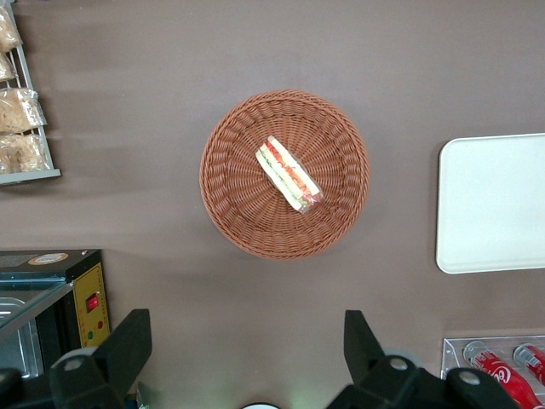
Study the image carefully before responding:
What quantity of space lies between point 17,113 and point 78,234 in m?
0.23

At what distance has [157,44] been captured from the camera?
0.58 metres

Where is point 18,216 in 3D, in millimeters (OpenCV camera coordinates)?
(-495, 15, 633)

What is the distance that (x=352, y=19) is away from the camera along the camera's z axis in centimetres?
57.3

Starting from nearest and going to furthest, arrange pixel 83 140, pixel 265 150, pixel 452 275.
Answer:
pixel 265 150
pixel 83 140
pixel 452 275

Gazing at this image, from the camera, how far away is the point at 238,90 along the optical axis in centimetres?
59.4

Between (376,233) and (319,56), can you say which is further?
(376,233)

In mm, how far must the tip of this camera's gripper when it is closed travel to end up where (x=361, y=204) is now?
450

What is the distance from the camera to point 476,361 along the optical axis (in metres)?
0.68

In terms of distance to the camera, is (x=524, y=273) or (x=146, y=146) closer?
(x=146, y=146)

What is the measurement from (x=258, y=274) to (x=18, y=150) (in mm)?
476

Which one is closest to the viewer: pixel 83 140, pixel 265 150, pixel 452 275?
pixel 265 150

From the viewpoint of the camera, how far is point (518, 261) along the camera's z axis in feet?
2.16

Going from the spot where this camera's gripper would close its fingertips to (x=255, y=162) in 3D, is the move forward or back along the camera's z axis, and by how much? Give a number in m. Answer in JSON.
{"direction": "forward", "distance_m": 0.441}

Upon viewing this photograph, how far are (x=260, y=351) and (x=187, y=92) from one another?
0.54 meters

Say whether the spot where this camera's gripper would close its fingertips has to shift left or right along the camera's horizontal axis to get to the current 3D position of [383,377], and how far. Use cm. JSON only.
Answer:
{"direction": "right", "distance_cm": 4.4}

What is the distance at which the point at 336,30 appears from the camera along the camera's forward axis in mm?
576

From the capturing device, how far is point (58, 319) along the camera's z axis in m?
0.53

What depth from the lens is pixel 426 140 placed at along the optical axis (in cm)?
61.3

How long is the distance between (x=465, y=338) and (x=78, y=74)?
0.92m

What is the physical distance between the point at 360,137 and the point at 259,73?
0.700 feet

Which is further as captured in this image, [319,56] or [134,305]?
[134,305]

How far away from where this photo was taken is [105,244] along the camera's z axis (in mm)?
646

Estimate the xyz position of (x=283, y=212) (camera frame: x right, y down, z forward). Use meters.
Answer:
(0.017, 0.007, 0.625)

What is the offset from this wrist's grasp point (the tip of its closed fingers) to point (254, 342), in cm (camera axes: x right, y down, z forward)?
(-3.1, 22.6, 52.6)

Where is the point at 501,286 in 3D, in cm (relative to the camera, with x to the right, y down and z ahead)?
(46.3, 15.9, 67.1)

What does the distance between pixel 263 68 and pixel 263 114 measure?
85 mm
